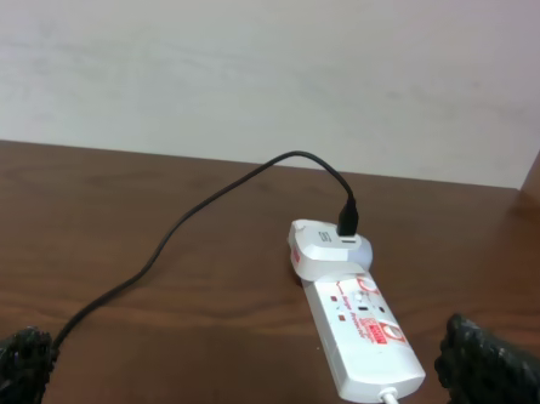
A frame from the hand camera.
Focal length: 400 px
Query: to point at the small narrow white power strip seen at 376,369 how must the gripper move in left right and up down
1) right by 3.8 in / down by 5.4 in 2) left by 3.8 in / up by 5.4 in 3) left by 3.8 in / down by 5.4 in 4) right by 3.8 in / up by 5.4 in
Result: 1) right by 3.8 in / down by 5.4 in
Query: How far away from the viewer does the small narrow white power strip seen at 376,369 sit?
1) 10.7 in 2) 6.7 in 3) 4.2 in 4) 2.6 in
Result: 1) 10.7 in
